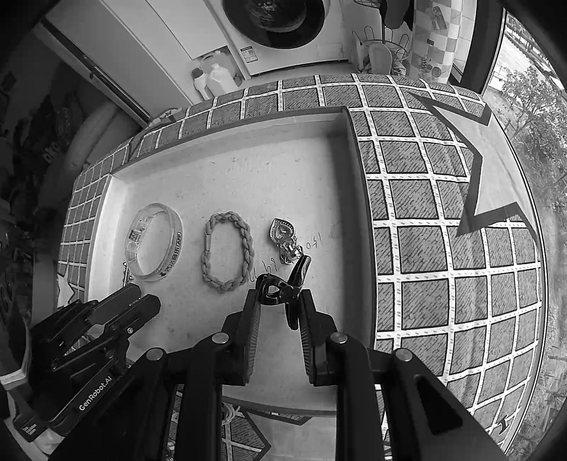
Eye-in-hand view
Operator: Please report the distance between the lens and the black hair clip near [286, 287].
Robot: The camera is 4.6 inches from the black hair clip near [286, 287].
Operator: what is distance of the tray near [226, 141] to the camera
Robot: Looks like 7.2 inches.
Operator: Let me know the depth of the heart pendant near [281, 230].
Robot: I'd estimate 6.1 inches.
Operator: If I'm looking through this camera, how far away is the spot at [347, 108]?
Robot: About 5.3 inches.
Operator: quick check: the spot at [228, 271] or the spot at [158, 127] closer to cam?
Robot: The spot at [228, 271], I think.
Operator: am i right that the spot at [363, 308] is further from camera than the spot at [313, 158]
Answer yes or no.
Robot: no
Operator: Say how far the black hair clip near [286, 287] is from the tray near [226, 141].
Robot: roughly 5.7 inches
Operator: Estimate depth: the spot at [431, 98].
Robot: Depth: 6.0 inches.
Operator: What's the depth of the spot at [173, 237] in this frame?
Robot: About 6.9 inches.
